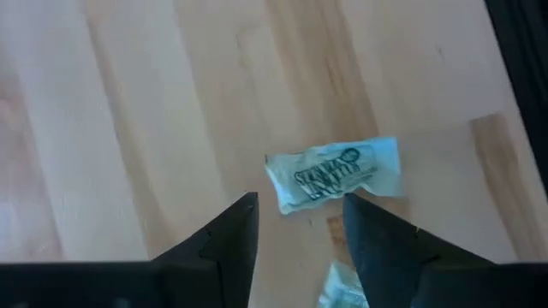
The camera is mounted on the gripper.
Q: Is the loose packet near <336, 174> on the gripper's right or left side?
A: right
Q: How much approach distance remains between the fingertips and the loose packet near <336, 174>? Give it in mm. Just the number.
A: 18
